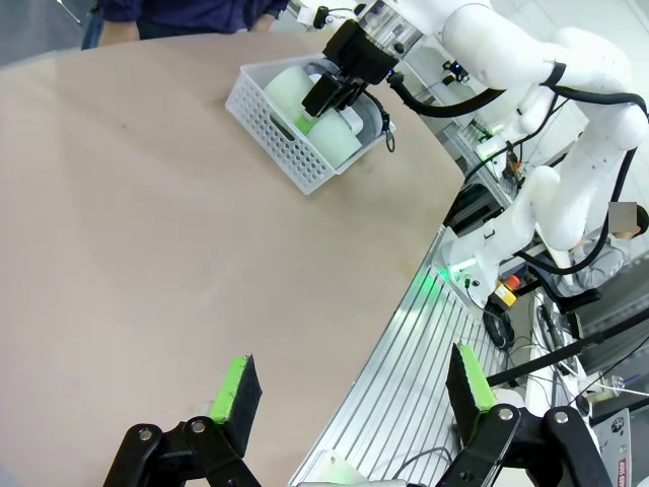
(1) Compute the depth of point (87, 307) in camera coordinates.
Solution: 284 millimetres
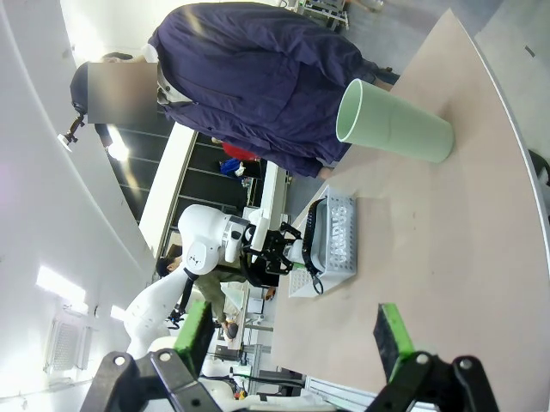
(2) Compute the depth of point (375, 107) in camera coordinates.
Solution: 345 millimetres
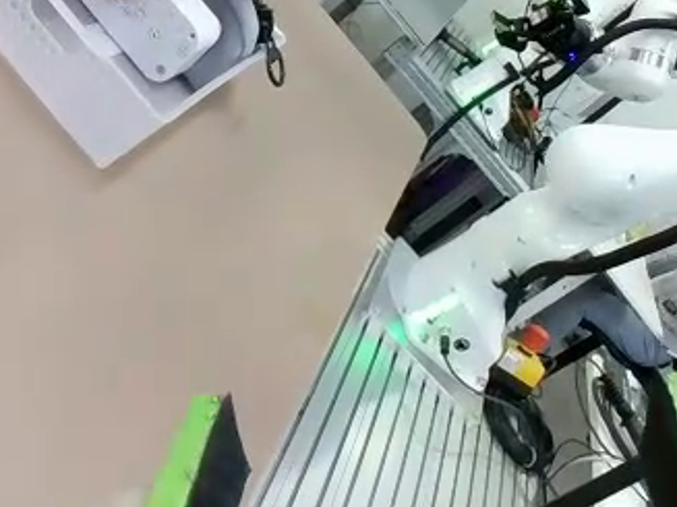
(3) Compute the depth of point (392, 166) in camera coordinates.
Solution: 985 millimetres
